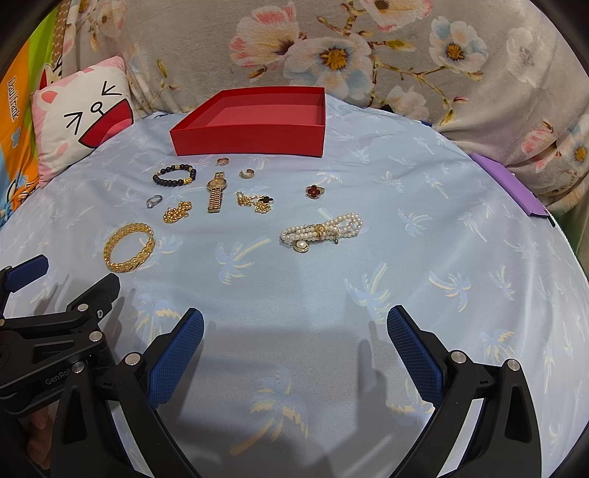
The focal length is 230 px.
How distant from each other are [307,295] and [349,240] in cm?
6.8

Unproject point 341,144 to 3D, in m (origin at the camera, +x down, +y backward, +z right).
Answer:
(-0.173, -0.352, 0.077)

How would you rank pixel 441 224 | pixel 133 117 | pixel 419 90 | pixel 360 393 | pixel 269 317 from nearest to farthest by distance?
pixel 360 393, pixel 269 317, pixel 441 224, pixel 419 90, pixel 133 117

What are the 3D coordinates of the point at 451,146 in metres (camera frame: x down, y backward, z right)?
(-0.245, -0.421, 0.381)

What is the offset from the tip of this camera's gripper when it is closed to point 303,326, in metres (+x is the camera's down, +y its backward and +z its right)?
(0.014, -0.008, 0.004)

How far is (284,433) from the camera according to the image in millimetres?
90

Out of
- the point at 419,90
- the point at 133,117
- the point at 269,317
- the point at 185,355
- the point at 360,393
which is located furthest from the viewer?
the point at 133,117

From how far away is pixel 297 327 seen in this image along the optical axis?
137 millimetres

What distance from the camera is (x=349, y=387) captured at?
10.9 centimetres

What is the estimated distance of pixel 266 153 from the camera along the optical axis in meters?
0.313

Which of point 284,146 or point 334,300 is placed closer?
point 334,300

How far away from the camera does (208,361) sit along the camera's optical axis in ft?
0.380

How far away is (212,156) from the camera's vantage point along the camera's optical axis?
31.2cm

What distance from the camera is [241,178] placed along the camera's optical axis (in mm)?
264

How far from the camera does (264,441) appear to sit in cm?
8.6

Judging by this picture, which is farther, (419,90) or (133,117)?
(133,117)

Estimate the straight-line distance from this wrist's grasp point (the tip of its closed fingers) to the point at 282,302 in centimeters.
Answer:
2.3

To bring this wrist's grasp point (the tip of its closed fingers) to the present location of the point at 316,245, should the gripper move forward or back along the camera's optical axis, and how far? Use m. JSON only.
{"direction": "forward", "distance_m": 0.060}

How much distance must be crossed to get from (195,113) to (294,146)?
0.724ft

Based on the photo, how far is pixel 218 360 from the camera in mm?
117

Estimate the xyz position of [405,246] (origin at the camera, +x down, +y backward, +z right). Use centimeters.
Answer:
(-0.1, -19.4, 10.1)

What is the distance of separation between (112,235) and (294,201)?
203 mm

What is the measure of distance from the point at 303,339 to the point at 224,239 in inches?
4.26

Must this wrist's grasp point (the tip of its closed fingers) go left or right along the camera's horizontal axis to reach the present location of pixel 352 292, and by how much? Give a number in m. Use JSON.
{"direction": "right", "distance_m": 0.039}

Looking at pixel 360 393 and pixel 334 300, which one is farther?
pixel 334 300

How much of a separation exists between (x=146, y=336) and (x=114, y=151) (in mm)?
495

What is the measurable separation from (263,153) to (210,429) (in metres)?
0.327
